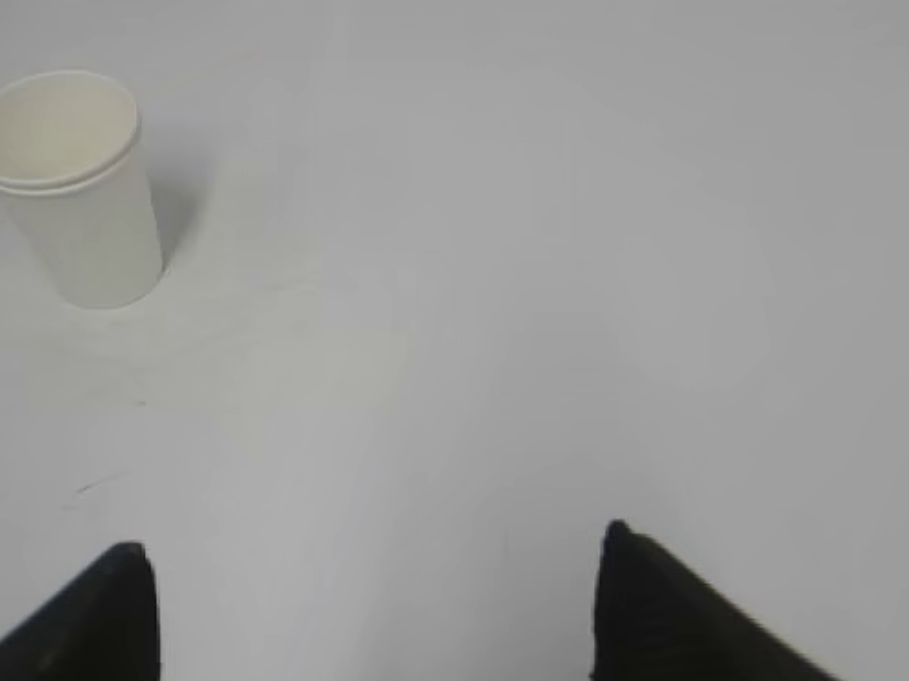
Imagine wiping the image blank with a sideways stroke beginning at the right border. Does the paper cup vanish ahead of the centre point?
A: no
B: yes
A
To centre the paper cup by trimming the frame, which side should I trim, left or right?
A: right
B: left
A
